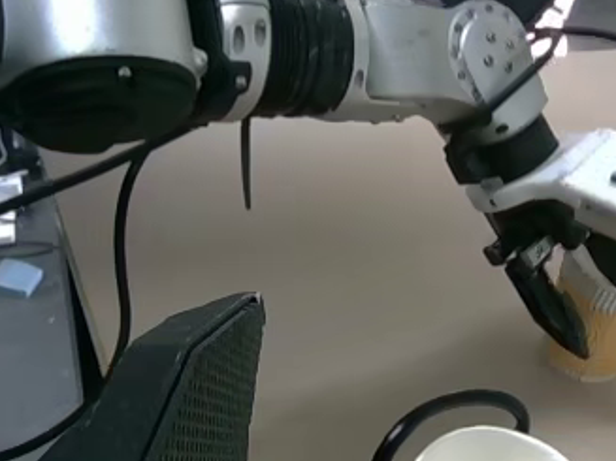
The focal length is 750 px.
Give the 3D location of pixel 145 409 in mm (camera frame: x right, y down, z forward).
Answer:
(-15, 17, 72)

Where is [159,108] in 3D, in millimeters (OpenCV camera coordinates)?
(-51, -43, 267)

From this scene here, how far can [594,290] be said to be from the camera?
403mm

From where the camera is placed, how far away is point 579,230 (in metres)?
0.391

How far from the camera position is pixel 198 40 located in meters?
0.285

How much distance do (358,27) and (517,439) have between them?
0.184m

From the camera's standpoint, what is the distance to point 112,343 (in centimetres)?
43.0

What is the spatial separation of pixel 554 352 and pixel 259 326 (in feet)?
1.246

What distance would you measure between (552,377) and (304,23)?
26.6 centimetres

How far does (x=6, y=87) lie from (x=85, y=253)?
0.782 feet

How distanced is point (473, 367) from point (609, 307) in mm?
88

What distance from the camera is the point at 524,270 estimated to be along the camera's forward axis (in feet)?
1.286

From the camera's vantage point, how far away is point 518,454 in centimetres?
26.9

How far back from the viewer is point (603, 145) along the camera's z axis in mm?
343

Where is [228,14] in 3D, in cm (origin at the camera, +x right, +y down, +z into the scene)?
(-2.9, -8.1, 28.2)

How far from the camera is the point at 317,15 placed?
0.311m

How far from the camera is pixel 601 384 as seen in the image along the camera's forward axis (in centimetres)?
43.7
